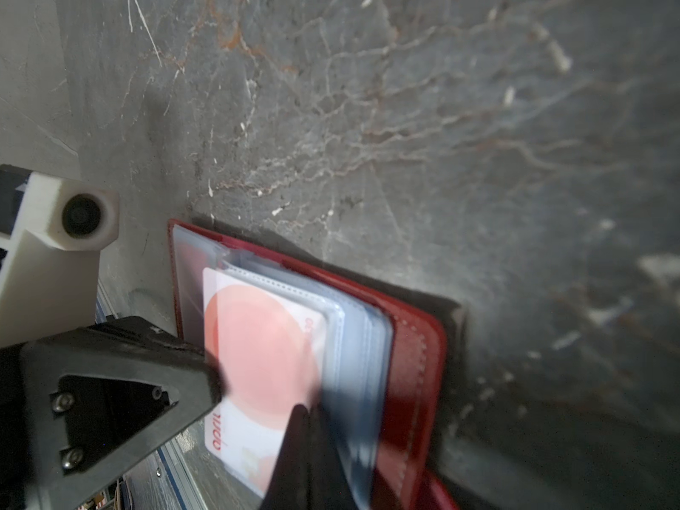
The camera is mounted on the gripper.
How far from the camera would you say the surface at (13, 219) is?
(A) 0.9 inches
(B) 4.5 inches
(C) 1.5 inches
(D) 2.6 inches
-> B
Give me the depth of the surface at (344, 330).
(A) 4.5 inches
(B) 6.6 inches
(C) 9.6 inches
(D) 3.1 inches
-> D
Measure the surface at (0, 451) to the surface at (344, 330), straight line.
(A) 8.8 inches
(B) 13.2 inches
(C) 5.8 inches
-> C
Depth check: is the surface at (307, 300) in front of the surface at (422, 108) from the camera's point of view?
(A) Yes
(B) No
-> B
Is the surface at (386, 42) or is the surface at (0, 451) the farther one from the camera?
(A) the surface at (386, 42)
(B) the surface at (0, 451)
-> B
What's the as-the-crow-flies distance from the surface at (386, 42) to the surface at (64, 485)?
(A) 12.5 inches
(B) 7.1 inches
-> B
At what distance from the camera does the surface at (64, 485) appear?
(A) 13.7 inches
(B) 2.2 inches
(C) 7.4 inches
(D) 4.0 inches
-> D
